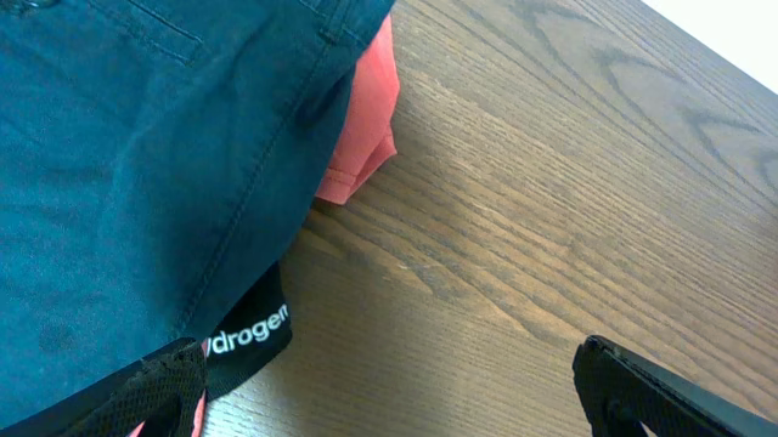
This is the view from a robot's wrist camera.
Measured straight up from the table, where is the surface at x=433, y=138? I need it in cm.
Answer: Around 0.0 cm
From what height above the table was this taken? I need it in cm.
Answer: Around 22.7 cm
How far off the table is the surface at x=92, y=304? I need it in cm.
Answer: Around 4.4 cm
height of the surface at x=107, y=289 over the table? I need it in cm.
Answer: Around 4.5 cm
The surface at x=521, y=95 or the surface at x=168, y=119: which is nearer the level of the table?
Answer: The surface at x=521, y=95
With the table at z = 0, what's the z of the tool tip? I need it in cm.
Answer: Around 13.1 cm
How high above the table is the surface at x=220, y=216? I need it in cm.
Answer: Around 4.4 cm
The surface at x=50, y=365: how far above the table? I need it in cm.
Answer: Around 4.2 cm
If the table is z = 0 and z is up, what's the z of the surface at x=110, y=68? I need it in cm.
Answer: Around 4.1 cm
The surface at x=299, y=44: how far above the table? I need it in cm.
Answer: Around 4.2 cm
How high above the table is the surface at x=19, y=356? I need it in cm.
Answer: Around 4.2 cm
